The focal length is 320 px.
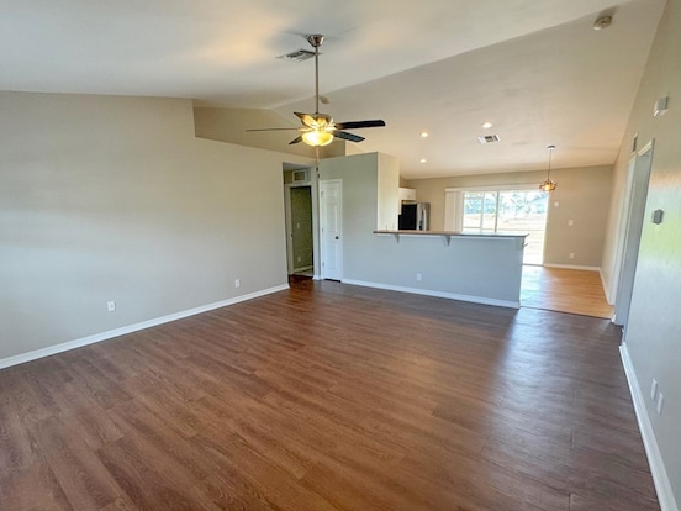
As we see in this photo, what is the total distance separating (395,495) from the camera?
1.69 m

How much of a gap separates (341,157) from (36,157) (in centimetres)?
461

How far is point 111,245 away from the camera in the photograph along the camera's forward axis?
3933 millimetres

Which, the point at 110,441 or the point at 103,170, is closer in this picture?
the point at 110,441

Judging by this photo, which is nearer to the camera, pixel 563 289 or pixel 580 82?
pixel 580 82

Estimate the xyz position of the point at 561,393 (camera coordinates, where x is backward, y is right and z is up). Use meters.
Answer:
(-2.65, 1.82, -1.14)

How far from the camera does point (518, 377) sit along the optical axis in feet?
9.56

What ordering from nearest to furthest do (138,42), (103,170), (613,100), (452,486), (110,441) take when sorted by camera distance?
(452,486)
(110,441)
(138,42)
(103,170)
(613,100)

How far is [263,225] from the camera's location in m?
5.78

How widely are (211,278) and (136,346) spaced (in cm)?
157

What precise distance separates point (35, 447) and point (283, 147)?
18.1ft

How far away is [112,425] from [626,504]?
321cm

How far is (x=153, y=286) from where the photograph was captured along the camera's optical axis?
4365 mm

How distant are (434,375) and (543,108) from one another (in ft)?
14.3

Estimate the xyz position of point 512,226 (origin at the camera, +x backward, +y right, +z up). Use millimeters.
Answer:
(-9089, 4741, 776)

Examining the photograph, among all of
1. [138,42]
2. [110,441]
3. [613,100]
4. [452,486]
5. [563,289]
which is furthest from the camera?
[563,289]

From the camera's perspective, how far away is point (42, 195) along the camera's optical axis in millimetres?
3383

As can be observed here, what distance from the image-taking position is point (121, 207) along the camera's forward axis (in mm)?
3990

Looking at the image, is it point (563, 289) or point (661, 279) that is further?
point (563, 289)

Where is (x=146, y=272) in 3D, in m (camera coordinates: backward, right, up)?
(-4.28, -2.62, -0.23)

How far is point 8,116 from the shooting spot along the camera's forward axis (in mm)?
3142

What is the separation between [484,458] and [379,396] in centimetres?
88

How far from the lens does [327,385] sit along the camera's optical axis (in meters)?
2.80
